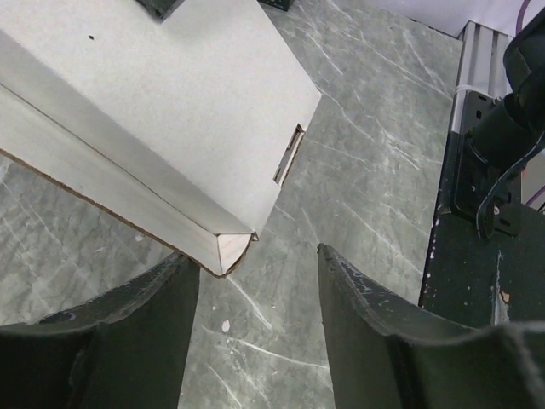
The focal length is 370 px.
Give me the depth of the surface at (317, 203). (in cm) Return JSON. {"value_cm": 33.2}
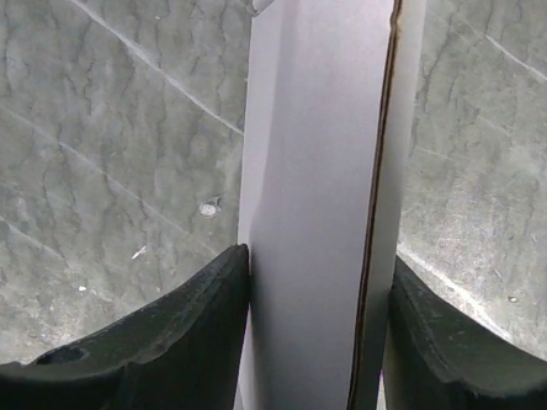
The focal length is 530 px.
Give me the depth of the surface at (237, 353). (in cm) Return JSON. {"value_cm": 13.0}
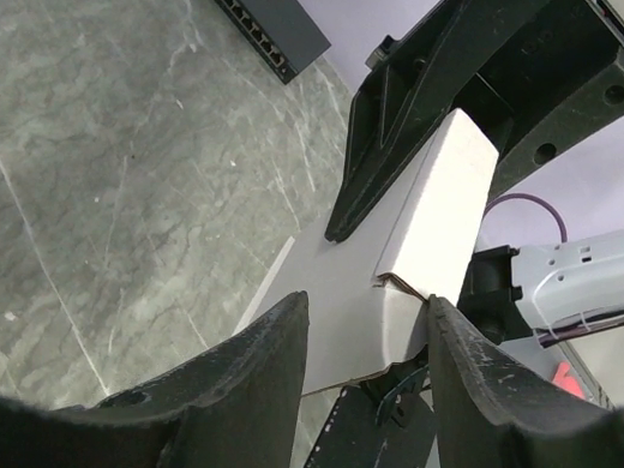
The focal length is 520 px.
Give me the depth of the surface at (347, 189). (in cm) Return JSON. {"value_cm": 21.2}
